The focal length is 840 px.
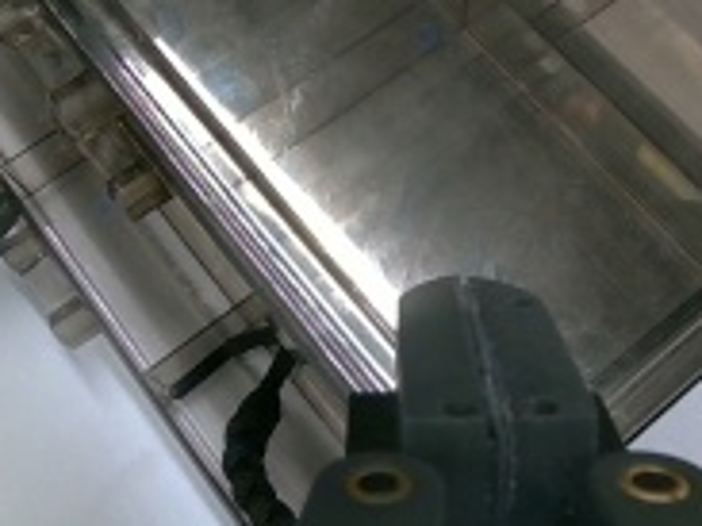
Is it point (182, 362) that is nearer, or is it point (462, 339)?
point (462, 339)

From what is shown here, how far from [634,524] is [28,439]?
18.9 centimetres

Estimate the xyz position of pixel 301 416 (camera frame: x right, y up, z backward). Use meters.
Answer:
(-0.013, -0.040, -0.216)

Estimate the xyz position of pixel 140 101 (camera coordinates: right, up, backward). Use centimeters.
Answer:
(-3.3, 2.5, -13.3)

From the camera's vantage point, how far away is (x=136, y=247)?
238 mm

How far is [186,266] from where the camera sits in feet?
0.77

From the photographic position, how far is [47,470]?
21.6 cm

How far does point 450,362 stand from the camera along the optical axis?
0.293ft

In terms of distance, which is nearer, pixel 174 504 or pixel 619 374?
pixel 619 374

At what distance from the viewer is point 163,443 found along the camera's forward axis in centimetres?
21.6

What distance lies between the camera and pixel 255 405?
21.1 cm

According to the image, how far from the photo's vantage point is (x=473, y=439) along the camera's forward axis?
0.08 m

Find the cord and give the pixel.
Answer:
(247, 431)

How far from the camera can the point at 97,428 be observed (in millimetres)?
219

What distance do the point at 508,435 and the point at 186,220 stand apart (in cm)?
17.2

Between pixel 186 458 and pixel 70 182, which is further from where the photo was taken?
pixel 70 182

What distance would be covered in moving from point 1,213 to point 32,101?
2.26 inches
